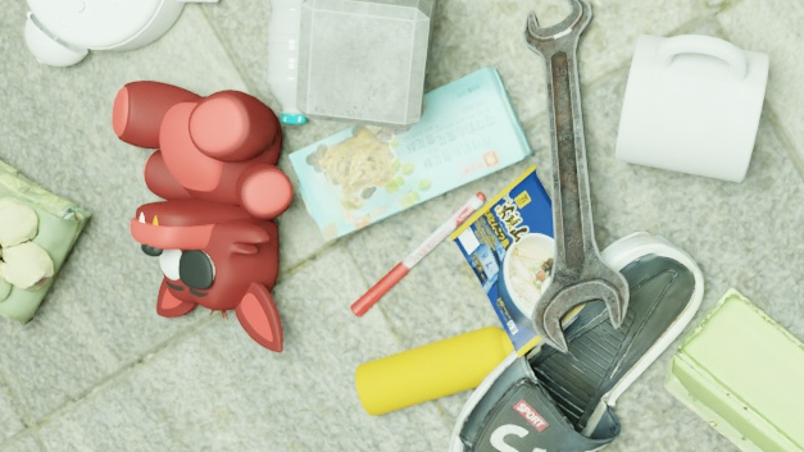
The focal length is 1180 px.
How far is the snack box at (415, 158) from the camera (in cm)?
90.1
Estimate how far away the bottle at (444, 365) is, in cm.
91.9
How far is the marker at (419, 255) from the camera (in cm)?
93.0
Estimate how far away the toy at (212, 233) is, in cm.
90.9
